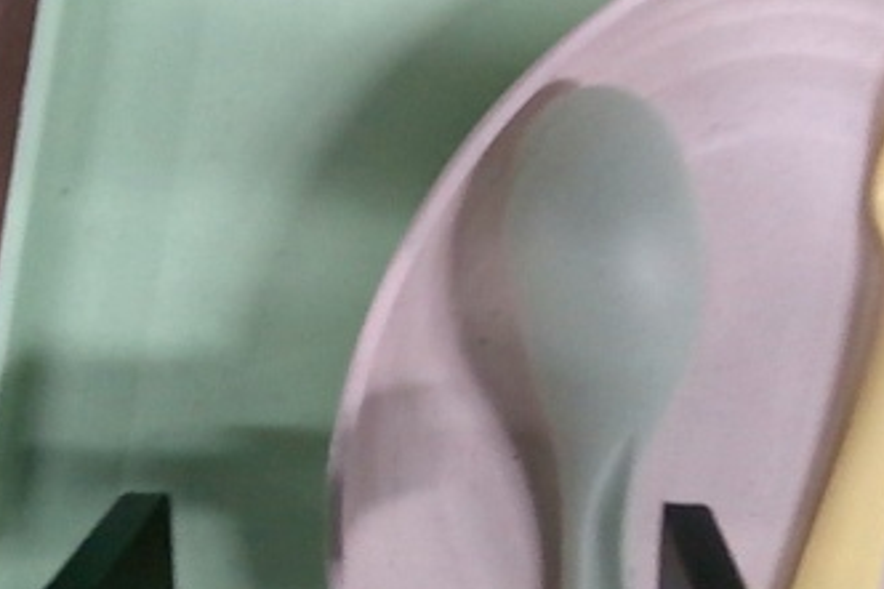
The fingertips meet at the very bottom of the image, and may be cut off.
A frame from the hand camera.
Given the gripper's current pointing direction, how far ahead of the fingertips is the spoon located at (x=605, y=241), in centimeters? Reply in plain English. Along the gripper's pointing direction, the spoon located at (x=605, y=241) lies ahead of the fingertips by 2.0 cm.
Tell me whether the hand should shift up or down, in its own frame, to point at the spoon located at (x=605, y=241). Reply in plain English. In the gripper's frame, the vertical direction toward the spoon located at (x=605, y=241) is up.
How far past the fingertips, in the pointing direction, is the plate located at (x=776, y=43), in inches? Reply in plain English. The gripper's remaining advance to be level with the plate located at (x=776, y=43) is 1.4 in.
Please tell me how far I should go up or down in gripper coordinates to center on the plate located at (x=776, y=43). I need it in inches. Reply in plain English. In the end effector's frame, the vertical correction needed to align with the plate located at (x=776, y=43) is 3.4 in up.
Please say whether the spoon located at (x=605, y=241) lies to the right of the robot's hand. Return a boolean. true
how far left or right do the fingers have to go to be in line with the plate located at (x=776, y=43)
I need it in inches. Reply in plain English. Laterally, the plate located at (x=776, y=43) lies away from the gripper tips by 2.6 in right.
